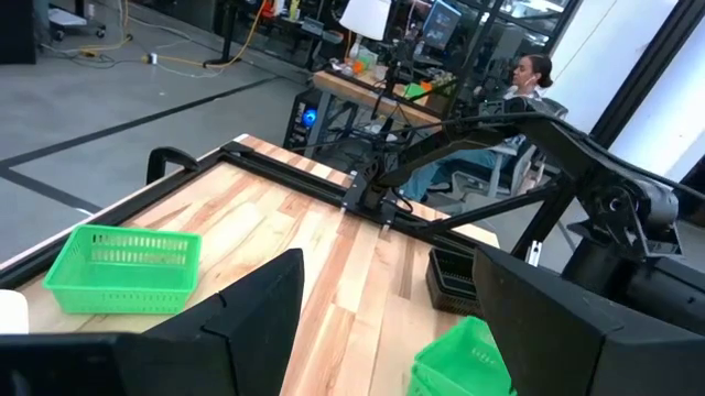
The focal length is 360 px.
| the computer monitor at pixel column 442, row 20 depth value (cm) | 356.7 |
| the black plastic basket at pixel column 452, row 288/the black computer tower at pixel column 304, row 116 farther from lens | black computer tower |
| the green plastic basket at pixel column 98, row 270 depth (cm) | 47.9 |
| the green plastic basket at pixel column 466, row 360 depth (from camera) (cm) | 54.8 |
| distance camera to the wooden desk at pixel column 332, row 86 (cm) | 210.4 |
